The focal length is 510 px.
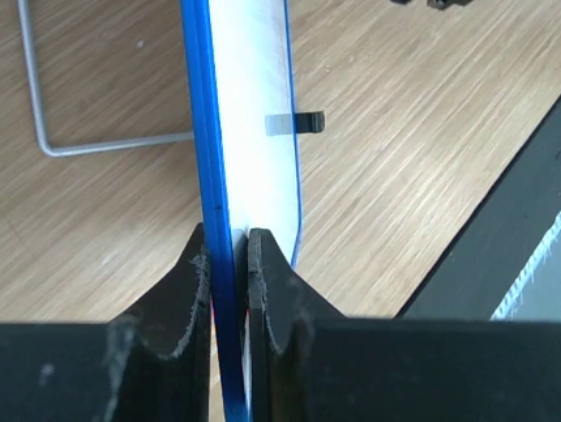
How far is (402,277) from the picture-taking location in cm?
44.5

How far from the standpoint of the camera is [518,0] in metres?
0.495

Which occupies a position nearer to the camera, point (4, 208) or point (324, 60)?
point (4, 208)

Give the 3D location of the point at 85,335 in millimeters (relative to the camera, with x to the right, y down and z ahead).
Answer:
(-13, 8, 33)

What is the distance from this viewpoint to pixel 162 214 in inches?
11.57

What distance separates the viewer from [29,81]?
236 millimetres

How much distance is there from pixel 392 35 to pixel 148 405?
1.297ft

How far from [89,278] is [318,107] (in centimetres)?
18.9

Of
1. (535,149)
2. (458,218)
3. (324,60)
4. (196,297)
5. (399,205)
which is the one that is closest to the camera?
(196,297)

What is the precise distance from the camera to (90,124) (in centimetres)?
25.9

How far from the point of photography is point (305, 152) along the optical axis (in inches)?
13.99

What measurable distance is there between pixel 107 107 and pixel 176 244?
0.294 ft

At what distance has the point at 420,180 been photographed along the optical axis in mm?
441

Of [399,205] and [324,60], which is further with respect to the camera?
[399,205]

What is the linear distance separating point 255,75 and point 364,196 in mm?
241

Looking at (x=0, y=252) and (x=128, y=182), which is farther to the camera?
(x=128, y=182)

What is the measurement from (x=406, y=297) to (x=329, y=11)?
0.246 meters

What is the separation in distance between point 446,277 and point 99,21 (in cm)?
36.9

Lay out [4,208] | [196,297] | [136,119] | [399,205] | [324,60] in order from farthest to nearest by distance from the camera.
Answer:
[399,205], [324,60], [136,119], [4,208], [196,297]

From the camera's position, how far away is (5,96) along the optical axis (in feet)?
0.759

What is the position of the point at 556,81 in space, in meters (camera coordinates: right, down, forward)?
(0.299, -0.141, 0.564)

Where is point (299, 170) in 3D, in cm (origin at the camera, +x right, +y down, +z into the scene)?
(1.2, -2.8, 34.7)

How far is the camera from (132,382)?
0.106 feet
